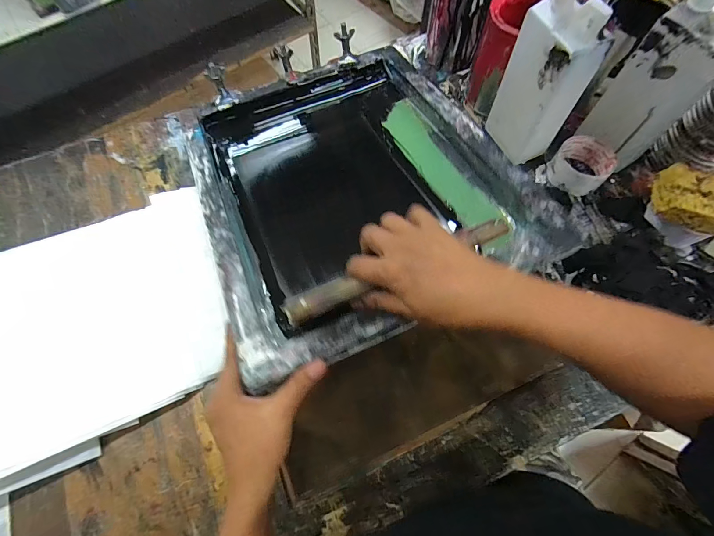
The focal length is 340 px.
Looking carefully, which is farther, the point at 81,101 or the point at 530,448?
the point at 81,101

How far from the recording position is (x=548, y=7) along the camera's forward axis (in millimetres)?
406

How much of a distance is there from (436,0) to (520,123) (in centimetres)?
27.8

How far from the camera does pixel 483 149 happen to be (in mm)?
479

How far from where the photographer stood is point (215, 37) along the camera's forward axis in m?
1.334

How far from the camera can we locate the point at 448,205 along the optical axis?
18.62 inches

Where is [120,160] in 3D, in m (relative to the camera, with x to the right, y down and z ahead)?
(-0.417, -0.189, 0.620)

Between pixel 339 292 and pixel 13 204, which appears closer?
pixel 339 292

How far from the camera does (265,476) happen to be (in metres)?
0.309

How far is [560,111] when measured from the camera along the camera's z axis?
0.473m

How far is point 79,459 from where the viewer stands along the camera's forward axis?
1.399 ft

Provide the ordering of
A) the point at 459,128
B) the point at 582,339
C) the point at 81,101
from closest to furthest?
the point at 582,339
the point at 459,128
the point at 81,101

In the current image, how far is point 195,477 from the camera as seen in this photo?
1.378ft

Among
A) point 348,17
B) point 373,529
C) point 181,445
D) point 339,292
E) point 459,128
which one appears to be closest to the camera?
point 339,292

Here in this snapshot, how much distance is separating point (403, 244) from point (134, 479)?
0.433 metres

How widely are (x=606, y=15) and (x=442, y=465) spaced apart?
1.758 ft

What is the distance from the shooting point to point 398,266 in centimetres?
29.8

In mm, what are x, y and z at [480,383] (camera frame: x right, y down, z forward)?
(205, 193, 562)

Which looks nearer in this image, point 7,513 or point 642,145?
point 7,513

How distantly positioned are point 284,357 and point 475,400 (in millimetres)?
361

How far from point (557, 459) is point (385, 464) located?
0.879 ft

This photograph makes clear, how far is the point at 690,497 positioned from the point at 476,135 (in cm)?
47.8

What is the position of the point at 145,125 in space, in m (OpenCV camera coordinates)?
(-0.390, -0.262, 0.647)
